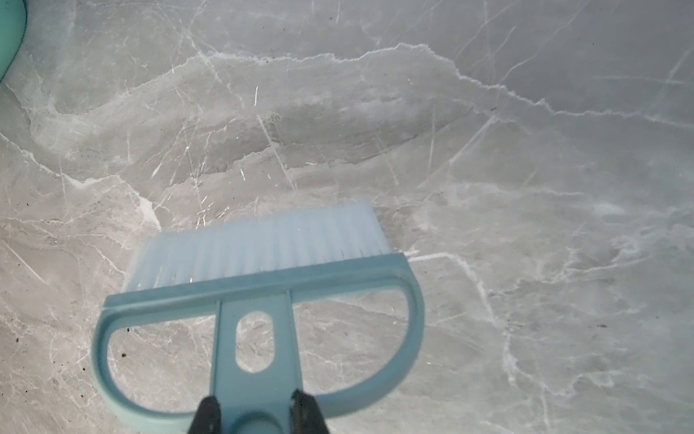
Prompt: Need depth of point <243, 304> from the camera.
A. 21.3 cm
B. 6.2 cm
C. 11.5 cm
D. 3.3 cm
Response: C

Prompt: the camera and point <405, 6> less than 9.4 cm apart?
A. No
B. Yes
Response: A

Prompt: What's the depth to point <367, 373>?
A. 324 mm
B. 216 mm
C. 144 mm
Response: B

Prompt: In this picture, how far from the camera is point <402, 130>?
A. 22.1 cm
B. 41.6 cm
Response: A

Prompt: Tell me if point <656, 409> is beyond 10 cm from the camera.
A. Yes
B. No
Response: A

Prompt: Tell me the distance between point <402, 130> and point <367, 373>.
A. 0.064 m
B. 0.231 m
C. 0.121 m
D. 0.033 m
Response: C

